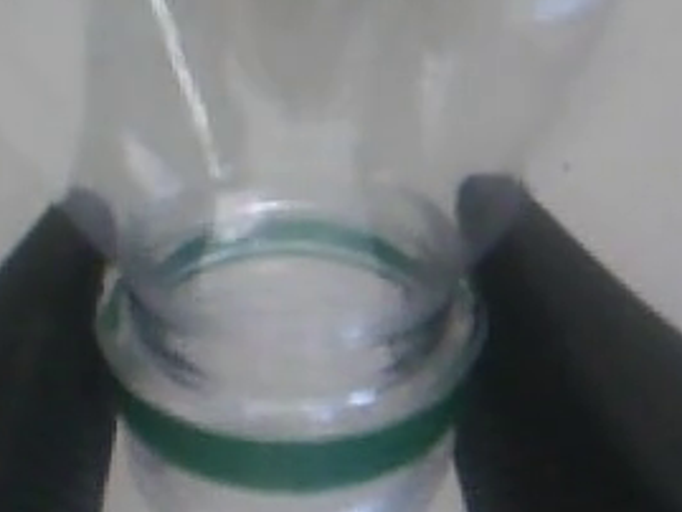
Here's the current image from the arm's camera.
(1) Check: the spot at pixel (226, 482) nearer than 9 centimetres to camera? Return JSON.
Solution: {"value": false}
(2) Check: the spot at pixel (576, 72) nearer than 12 centimetres to camera? Return JSON.
Solution: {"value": false}
(3) Check: the spot at pixel (183, 363) nearer than 5 centimetres to camera? Return JSON.
Solution: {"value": false}
